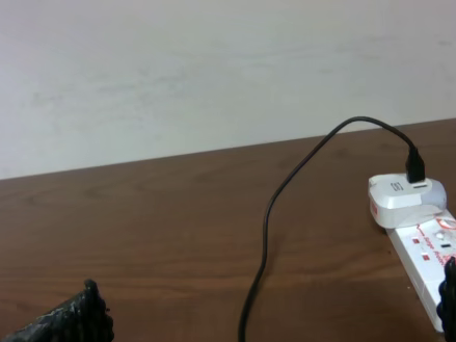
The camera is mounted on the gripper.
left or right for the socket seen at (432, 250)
right
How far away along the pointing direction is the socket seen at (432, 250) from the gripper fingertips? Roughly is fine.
0.18 m
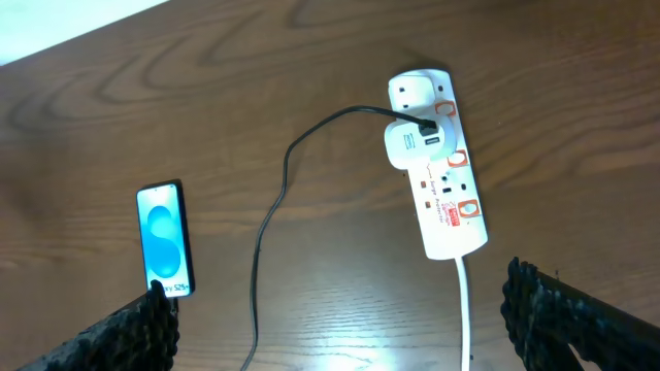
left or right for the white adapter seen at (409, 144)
right
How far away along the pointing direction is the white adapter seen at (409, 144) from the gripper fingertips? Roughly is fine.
0.25 m
